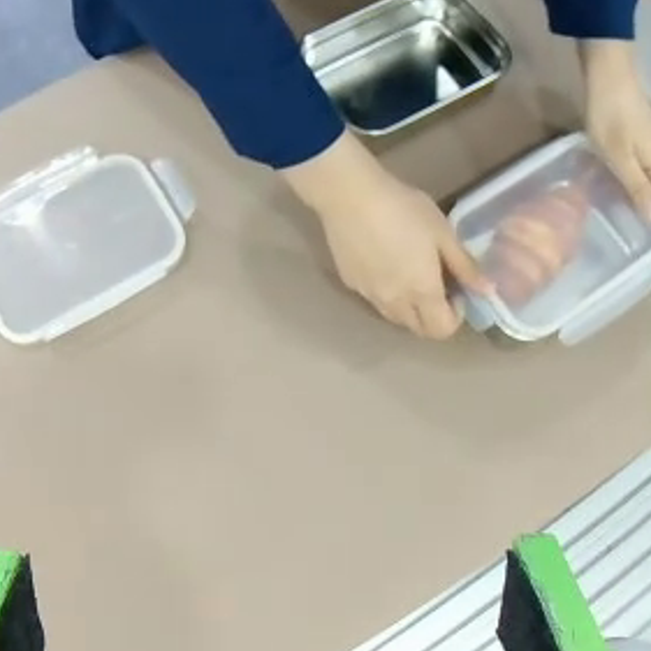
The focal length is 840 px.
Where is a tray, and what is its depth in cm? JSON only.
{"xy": [418, 52], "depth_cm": 81.2}
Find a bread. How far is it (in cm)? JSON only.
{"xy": [531, 249], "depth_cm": 69.8}
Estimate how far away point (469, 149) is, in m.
0.773
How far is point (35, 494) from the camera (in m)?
0.673
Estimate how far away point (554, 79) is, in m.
0.800
